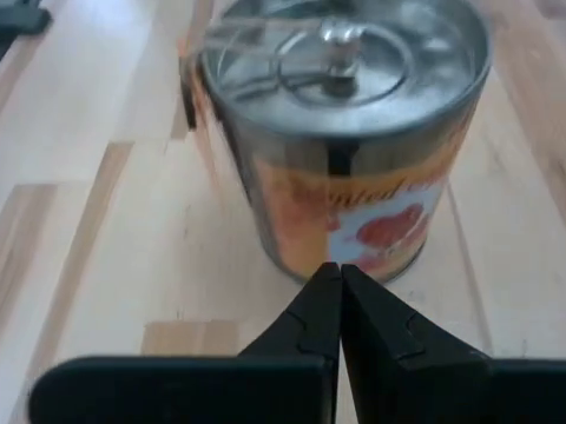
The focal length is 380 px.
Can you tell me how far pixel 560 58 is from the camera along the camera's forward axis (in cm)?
21.5

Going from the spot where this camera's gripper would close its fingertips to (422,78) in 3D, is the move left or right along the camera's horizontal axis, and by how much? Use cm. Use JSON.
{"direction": "right", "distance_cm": 1.8}

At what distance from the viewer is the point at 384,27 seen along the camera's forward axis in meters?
0.11

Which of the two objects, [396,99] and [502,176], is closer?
[396,99]

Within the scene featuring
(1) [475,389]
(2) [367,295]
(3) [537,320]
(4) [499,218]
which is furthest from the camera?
(4) [499,218]

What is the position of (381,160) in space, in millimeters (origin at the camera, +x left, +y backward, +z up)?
(-22, -87, 12)

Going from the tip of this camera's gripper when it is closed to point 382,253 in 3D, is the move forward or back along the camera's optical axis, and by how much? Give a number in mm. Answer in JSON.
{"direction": "forward", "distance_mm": 18}

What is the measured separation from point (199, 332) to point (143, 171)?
0.09 m

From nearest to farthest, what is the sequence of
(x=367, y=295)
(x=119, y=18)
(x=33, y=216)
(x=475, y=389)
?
(x=475, y=389) < (x=367, y=295) < (x=33, y=216) < (x=119, y=18)

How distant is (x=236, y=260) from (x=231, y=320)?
1.02 inches

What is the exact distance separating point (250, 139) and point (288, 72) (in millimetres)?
22

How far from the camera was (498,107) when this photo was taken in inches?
7.82

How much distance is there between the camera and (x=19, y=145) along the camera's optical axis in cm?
22.1

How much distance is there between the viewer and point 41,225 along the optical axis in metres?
0.19

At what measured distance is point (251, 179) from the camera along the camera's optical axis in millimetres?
111

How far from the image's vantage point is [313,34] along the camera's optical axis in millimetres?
107

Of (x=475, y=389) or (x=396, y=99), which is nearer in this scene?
(x=475, y=389)

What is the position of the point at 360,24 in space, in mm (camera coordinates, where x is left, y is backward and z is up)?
(-22, -109, 54)

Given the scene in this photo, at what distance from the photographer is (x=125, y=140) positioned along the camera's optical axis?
0.21 meters

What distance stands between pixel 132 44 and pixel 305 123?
22.7cm

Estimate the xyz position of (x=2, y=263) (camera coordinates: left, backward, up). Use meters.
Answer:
(0.125, -0.178, -0.023)

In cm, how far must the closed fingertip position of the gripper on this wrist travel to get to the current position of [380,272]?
3.6

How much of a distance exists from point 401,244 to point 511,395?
9.4cm

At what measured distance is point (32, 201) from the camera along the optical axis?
0.20m

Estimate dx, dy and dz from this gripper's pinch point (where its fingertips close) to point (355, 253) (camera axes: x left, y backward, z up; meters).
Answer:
(-0.007, -0.015, 0.006)

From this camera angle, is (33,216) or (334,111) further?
(33,216)

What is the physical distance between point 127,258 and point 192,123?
0.261 feet
